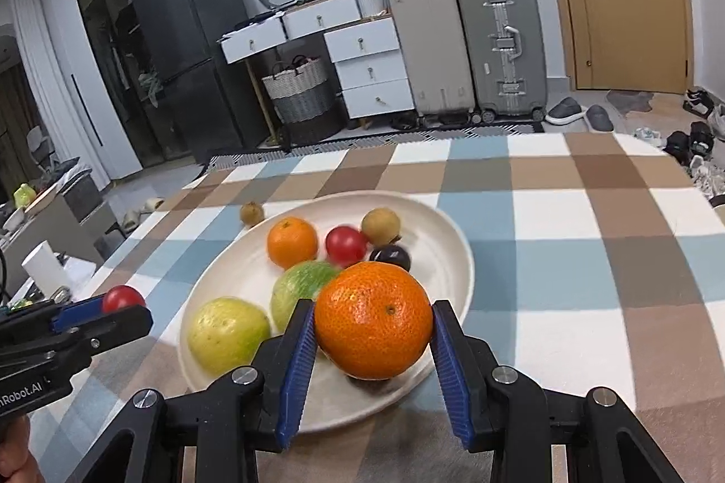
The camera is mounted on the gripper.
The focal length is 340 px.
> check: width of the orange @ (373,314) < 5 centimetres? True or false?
true
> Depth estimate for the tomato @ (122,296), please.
15.3 centimetres from the camera.
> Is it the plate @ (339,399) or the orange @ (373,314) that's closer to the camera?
The orange is closer to the camera.
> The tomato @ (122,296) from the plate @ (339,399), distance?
Around 13.5 centimetres, point to point.
